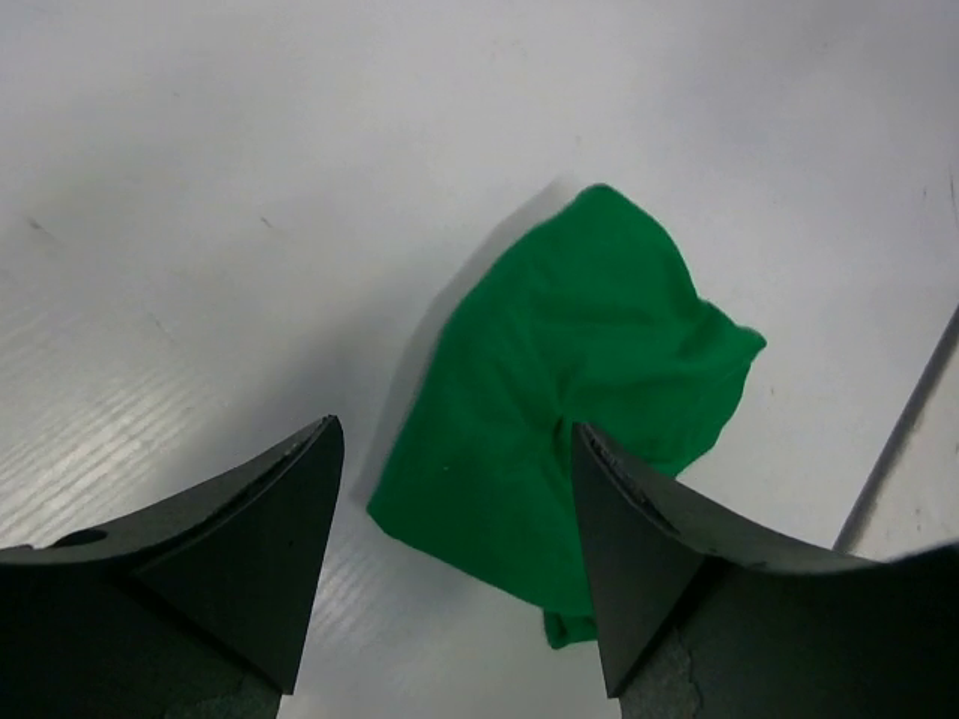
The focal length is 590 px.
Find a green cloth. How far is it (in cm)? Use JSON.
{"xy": [588, 325], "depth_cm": 27.5}
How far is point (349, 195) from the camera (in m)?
0.279
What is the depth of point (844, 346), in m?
0.425
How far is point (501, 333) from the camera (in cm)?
26.0
